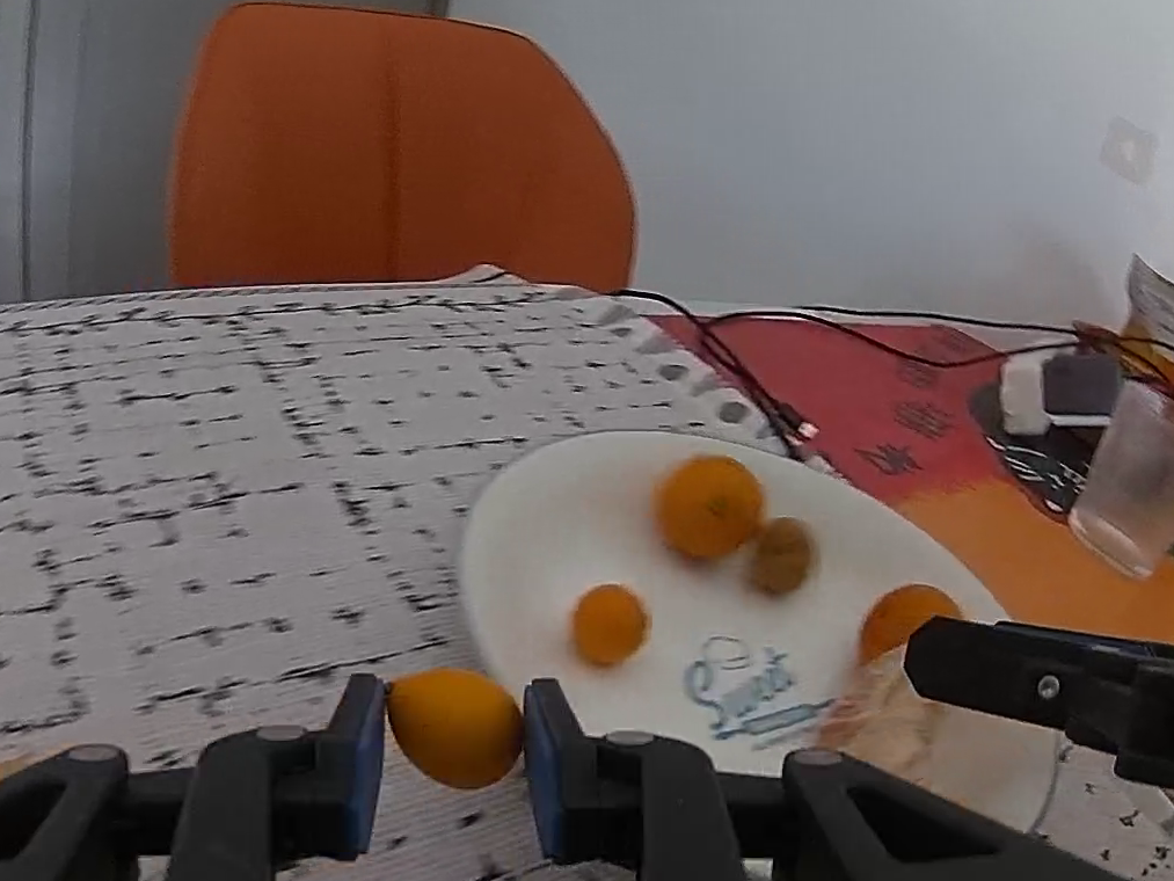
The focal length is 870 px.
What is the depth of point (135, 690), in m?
0.225
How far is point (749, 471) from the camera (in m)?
0.329
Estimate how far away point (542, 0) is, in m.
1.316
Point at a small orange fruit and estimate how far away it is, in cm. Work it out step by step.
Location: (708, 508)
Endpoints: (664, 539), (752, 474)
Size in the image = √((752 - 664)² + (539 - 474)²) = 109 px
Physical size ≈ 4.0 cm
Distance = focal length · physical size / size in the image = 870 · 4.0 / 109 = 31.9 cm
